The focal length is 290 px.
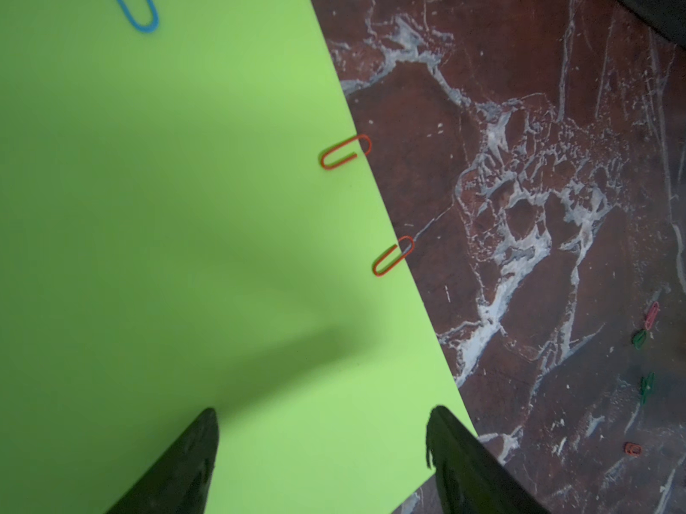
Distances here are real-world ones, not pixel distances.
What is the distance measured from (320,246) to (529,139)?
14.1cm

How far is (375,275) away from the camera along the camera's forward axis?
0.119 m

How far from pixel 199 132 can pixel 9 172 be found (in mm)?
48

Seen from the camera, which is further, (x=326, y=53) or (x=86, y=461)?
(x=326, y=53)

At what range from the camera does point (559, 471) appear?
0.199 m

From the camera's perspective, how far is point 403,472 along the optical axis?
13.1 cm

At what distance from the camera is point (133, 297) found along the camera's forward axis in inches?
3.21

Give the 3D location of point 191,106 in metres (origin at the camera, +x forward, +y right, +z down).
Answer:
(0.086, -0.047, -0.044)

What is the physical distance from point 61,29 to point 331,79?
0.257ft

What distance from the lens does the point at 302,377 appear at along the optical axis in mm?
107

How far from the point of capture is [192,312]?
0.089 meters

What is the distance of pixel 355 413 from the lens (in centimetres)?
11.8

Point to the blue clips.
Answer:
(138, 16)

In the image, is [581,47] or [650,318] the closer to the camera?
[581,47]

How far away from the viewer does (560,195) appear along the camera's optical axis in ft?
0.609

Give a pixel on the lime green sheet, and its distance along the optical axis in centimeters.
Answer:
(136, 222), 8.1 centimeters

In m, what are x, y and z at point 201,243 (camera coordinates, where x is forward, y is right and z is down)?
(0.089, -0.046, -0.004)

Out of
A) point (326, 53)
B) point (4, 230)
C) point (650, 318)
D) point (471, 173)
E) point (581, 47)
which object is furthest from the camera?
point (650, 318)

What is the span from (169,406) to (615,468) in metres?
0.320
